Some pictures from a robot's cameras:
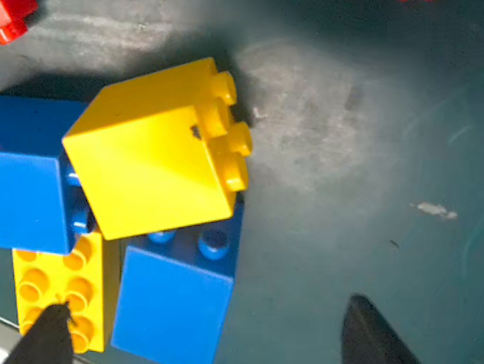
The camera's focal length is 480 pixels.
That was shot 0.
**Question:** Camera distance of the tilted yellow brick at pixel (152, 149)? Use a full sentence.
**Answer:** From where the picture was taken, the tilted yellow brick at pixel (152, 149) is about 5.0 in away.

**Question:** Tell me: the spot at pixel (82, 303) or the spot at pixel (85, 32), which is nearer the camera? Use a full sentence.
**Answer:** Between the spot at pixel (82, 303) and the spot at pixel (85, 32), the one closer to the camera is the spot at pixel (85, 32).

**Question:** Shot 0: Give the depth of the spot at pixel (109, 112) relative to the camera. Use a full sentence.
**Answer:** Measured from the camera, the spot at pixel (109, 112) is 5.2 in away.

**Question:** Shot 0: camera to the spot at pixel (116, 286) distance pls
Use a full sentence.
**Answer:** The camera sees the spot at pixel (116, 286) at a depth of 7.1 in.

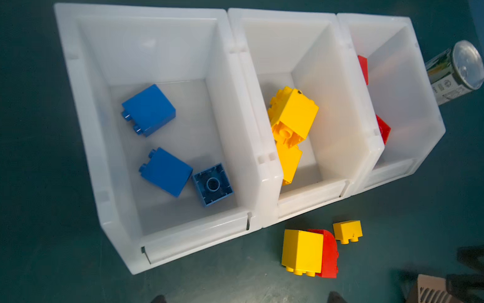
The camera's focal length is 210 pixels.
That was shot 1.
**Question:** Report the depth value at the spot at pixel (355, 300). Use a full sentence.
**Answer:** Seen from the camera, the spot at pixel (355, 300) lies at a depth of 9.6 in.

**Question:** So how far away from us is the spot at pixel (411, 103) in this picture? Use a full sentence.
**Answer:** Looking through the camera, the spot at pixel (411, 103) is about 10.6 in away.

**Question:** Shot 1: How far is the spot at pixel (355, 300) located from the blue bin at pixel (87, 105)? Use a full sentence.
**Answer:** From the spot at pixel (355, 300) to the blue bin at pixel (87, 105) it is 13.2 in.

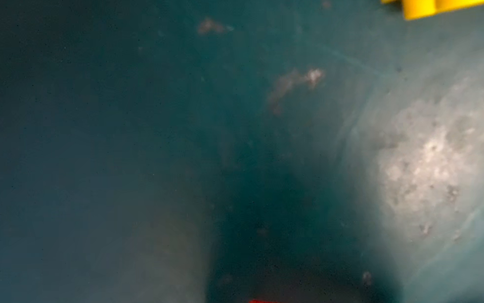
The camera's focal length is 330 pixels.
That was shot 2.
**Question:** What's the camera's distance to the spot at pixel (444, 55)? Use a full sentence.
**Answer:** In this image, the depth of the spot at pixel (444, 55) is roughly 2.9 in.

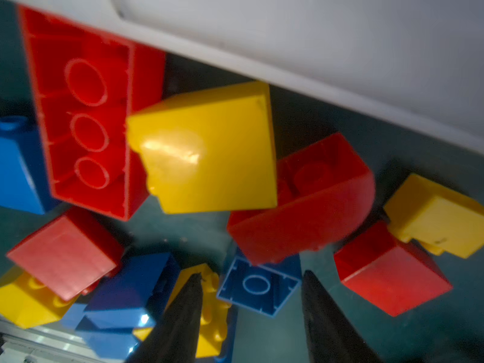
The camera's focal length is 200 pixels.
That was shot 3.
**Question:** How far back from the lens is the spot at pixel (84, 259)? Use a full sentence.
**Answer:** The distance between the lens and the spot at pixel (84, 259) is 4.4 in.

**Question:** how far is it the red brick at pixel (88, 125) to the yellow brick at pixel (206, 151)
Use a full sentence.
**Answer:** As the crow flies, the red brick at pixel (88, 125) to the yellow brick at pixel (206, 151) is 1.9 in.

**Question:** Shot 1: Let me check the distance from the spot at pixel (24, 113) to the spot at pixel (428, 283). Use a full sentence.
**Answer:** The spot at pixel (428, 283) lies at a distance from the spot at pixel (24, 113) of about 19.7 in.

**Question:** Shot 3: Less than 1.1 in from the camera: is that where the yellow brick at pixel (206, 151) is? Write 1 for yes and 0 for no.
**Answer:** 0

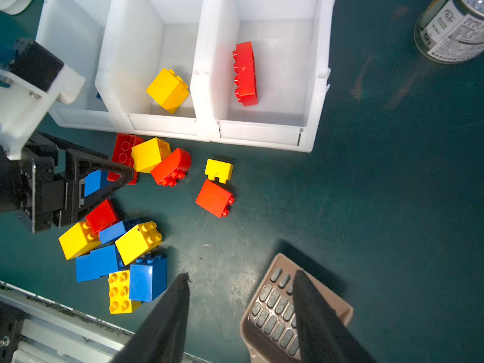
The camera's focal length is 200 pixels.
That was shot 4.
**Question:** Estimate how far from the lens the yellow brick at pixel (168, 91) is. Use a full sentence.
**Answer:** From where the picture was taken, the yellow brick at pixel (168, 91) is about 10.2 in away.

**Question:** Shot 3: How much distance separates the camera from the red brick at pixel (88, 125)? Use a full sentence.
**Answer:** The camera's distance to the red brick at pixel (88, 125) comes out to 2.8 in.

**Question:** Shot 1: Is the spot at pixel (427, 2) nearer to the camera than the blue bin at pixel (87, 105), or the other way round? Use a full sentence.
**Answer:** When the blue bin at pixel (87, 105) and the spot at pixel (427, 2) are compared by distance to the camera, the closer is the blue bin at pixel (87, 105).

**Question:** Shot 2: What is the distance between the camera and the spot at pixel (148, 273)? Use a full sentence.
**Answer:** The camera's distance to the spot at pixel (148, 273) comes out to 4.1 in.

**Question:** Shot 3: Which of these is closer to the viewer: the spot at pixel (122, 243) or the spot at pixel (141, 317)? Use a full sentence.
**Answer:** Between the spot at pixel (122, 243) and the spot at pixel (141, 317), the one more in the foreground is the spot at pixel (141, 317).

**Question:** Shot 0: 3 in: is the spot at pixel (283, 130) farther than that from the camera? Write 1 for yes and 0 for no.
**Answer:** 1

